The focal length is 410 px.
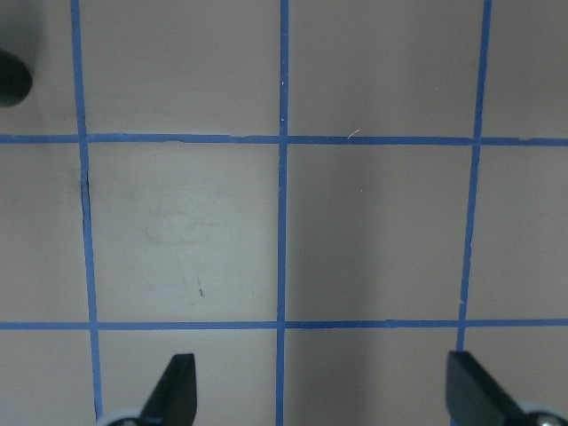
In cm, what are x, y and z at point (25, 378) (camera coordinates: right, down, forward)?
(-34.4, 21.8, 53.4)

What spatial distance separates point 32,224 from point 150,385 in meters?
0.255

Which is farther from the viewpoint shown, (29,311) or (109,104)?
(29,311)

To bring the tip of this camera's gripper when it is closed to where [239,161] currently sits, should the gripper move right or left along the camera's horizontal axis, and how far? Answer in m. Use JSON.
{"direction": "left", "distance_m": 0.072}

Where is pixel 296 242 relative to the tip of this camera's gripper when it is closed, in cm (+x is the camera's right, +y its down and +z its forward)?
(-0.1, -2.0, 36.1)

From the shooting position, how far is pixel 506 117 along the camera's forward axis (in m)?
0.508

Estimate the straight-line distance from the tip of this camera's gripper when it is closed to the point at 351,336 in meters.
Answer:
0.403

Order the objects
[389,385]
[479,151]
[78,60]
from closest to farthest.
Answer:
[78,60] → [479,151] → [389,385]

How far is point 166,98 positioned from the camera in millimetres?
490

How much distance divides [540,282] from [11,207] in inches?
26.76

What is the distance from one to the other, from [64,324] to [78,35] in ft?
1.165

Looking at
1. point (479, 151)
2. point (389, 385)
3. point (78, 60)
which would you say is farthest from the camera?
point (389, 385)

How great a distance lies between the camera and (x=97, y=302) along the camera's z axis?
523mm

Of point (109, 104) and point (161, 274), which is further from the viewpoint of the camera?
point (161, 274)

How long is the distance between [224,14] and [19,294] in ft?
1.406

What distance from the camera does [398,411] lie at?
1.839ft

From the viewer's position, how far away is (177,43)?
0.481 metres

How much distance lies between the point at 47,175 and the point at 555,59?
635 millimetres

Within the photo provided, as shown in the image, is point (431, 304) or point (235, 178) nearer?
point (235, 178)

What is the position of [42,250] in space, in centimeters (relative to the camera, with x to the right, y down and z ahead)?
(-30.6, 4.8, 51.0)

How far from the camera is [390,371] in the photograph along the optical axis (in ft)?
1.809

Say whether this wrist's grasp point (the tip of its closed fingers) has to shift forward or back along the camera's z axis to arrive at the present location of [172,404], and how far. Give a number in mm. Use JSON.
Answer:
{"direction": "back", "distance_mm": 44}

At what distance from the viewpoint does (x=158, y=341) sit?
534mm

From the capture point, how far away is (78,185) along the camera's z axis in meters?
0.501

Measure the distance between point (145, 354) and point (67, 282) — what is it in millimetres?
136

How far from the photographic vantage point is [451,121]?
50.6 cm

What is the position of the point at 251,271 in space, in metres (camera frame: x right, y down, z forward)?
(-0.046, 0.075, 0.525)
